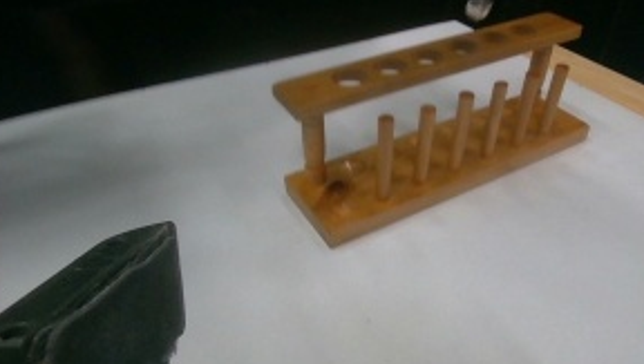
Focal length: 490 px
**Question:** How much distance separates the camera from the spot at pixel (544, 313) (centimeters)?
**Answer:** 25.3

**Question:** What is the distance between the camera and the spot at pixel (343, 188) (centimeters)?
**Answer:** 32.9

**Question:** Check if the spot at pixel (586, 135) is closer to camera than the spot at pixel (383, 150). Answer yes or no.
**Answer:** No

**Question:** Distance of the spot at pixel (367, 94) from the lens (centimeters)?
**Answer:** 29.3

